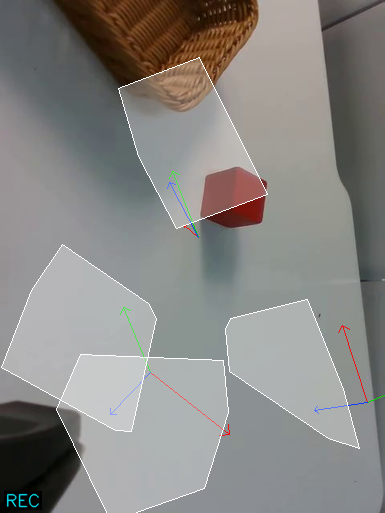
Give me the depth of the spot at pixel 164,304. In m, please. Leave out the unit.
0.496

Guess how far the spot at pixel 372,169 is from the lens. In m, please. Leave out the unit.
0.752

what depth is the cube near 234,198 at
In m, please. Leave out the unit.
0.499

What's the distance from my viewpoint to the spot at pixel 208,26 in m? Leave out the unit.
0.536

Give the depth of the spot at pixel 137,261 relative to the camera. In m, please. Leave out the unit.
0.477

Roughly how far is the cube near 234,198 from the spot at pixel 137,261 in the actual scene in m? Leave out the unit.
0.119

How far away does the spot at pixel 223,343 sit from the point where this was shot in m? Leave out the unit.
0.547

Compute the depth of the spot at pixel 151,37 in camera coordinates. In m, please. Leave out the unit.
0.502

